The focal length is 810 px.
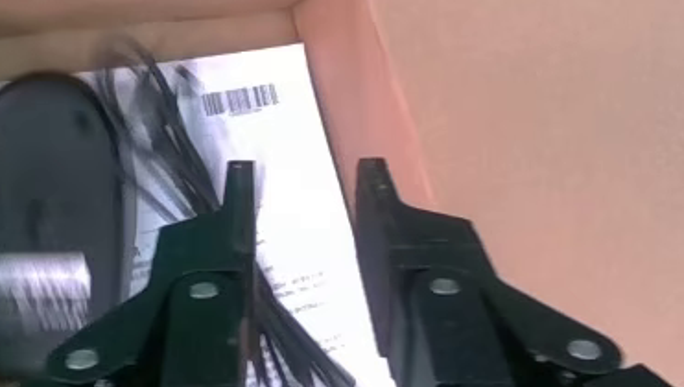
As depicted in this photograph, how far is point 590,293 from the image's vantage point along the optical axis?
324 mm

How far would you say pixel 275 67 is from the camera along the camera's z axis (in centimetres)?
32.9

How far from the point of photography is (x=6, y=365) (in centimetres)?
23.8

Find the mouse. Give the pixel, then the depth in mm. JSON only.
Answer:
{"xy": [37, 225], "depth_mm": 245}

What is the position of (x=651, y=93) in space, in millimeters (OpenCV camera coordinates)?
(133, -44, 362)

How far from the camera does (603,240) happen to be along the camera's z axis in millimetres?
333

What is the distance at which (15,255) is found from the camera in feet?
0.790

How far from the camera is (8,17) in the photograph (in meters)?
0.267

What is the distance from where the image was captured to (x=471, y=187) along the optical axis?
1.025ft

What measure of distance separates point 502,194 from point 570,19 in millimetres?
90

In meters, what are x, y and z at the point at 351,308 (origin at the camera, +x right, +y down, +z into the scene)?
(0.003, 0.045, 0.321)

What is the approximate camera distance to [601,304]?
325 millimetres

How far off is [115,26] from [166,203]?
7.2cm

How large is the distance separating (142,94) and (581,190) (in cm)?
17.8

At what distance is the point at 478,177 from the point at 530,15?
0.079 m

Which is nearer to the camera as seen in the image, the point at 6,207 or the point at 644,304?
the point at 6,207
